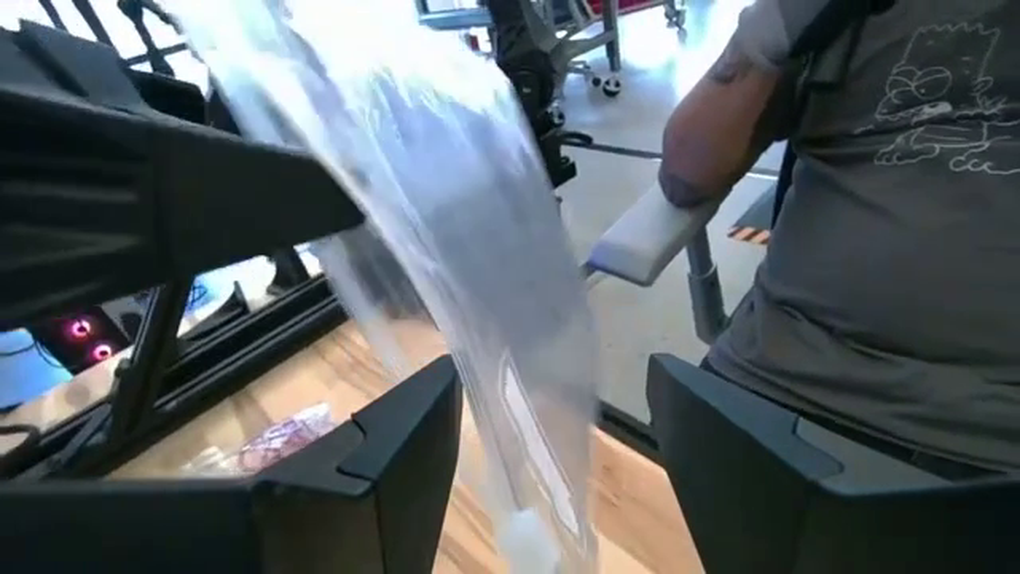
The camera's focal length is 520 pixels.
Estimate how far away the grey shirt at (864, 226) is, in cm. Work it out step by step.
Real size ≈ 39.2 cm
Edges: (864, 31), (864, 429)
Size in the image = 429 - 31 = 398 px
Depth = focal length · real size / size in the image = 520 · 39.2 / 398 = 51.2 cm
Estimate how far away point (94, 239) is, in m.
0.091
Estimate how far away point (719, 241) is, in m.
1.932
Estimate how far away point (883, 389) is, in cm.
47.1
